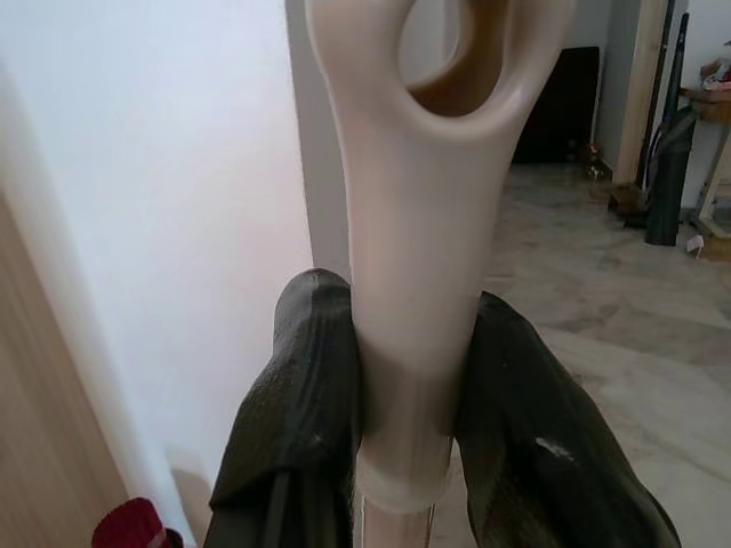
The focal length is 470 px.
Answer this for the image: the spot at 75,505 closer to the camera than the spot at 524,87? Yes or no? No
Answer this for the image: the spot at 472,255 closer to the camera than the spot at 268,21? Yes or no? Yes
Answer this for the image: the spot at 118,112 closer to the camera than the spot at 414,172? Yes or no? No
What is the distance between the camera and the spot at 311,164 (m)? Digits only. 0.462
From the spot at 75,505, how far is the spot at 268,21 (m)? Digits only. 0.856
Distance, the spot at 414,172 to the spot at 311,164 (m)? Digits only. 0.420
